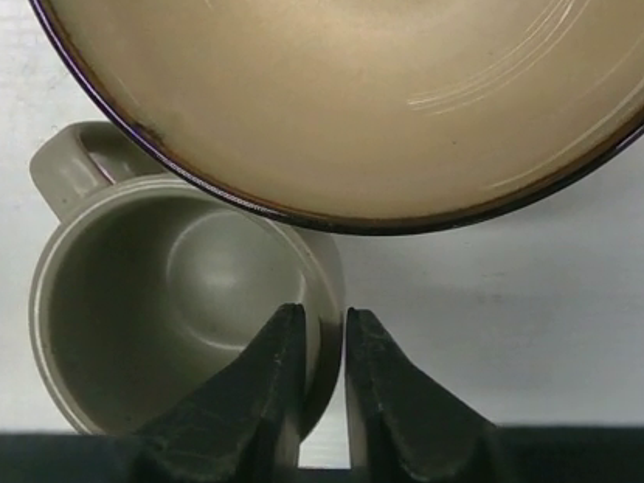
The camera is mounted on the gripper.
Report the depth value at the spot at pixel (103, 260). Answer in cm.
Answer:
around 15.2 cm
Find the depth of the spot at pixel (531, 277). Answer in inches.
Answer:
around 7.2 in
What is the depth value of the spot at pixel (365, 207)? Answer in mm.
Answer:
around 120 mm
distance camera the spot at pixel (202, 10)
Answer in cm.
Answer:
around 14.3 cm
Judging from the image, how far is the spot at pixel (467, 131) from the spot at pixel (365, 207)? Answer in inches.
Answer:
around 1.1 in
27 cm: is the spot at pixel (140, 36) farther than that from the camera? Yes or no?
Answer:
no
